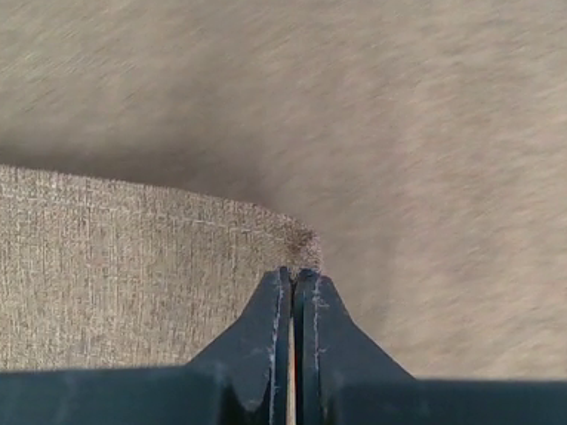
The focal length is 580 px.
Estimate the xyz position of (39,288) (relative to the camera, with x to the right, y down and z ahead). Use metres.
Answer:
(-0.073, 0.023, 0.176)

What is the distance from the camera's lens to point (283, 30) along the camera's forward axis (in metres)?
0.186

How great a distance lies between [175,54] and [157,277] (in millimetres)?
70

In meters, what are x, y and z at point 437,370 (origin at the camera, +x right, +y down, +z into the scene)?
(0.057, 0.059, 0.211)

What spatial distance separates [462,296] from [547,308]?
35 millimetres

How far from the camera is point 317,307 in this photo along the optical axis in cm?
11.5

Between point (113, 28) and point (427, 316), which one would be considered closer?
point (113, 28)

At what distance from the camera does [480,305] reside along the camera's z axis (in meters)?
0.209

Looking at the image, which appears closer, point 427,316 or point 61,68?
point 61,68

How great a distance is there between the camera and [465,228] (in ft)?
0.668

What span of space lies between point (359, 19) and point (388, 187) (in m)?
0.056

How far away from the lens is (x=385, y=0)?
0.189m

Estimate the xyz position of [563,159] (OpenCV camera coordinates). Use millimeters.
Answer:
(102, -19, 205)

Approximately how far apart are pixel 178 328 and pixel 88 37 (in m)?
0.093

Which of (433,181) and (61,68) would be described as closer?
(61,68)

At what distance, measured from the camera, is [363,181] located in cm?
19.6

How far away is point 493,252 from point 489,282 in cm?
1.1

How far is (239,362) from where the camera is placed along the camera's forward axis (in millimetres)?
88

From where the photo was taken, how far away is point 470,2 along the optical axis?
19.2 cm

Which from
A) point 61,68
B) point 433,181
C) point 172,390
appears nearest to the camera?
point 172,390

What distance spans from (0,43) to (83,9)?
0.086 feet

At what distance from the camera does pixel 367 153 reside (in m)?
0.195

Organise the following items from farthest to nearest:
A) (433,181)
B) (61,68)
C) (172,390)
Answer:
(433,181)
(61,68)
(172,390)
